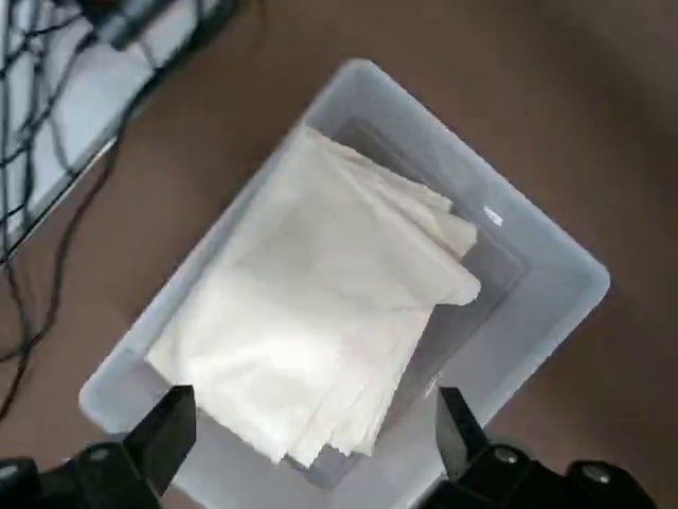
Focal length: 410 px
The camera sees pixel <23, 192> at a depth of 37.5 cm.
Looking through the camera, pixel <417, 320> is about 32.7 cm away.
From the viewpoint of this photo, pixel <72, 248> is 38.6 cm away.
